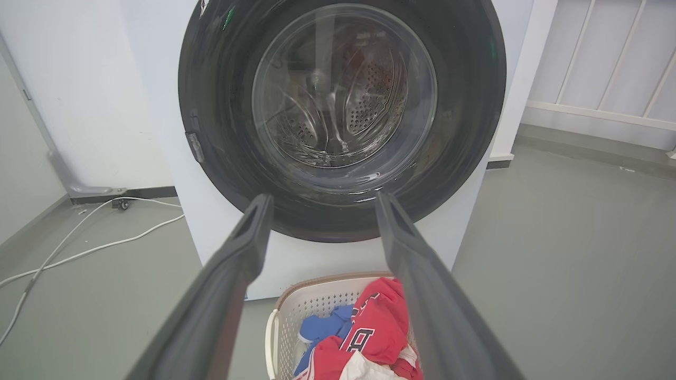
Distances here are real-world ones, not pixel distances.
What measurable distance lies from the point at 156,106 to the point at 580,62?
2031 millimetres

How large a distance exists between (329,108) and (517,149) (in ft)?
4.900

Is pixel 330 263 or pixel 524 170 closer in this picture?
pixel 330 263

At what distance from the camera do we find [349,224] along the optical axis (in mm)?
497

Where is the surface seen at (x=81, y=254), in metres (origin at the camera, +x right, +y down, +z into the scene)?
(-0.819, 0.229, 0.804)

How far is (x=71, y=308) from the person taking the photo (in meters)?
0.639

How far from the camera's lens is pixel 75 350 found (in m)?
0.549

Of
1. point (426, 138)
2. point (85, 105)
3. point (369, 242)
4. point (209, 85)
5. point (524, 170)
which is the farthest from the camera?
point (524, 170)

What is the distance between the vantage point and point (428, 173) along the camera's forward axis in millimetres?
466

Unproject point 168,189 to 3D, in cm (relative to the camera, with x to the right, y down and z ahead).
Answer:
(-69.7, 2.5, 107.6)

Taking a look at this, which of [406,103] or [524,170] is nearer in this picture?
[406,103]

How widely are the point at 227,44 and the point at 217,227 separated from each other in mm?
331

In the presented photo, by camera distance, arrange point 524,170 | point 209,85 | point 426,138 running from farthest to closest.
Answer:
point 524,170
point 426,138
point 209,85

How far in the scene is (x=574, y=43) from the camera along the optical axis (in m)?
1.372

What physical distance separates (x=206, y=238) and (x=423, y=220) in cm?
46.2

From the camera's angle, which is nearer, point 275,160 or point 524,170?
point 275,160

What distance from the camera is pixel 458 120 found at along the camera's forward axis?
0.423 meters

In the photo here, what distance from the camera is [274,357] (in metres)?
0.406

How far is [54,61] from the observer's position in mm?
786

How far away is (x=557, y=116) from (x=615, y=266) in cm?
123.9

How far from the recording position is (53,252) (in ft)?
2.653

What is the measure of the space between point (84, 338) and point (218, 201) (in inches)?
19.92

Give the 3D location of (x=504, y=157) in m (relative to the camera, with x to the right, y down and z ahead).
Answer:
(0.839, -0.127, 1.264)
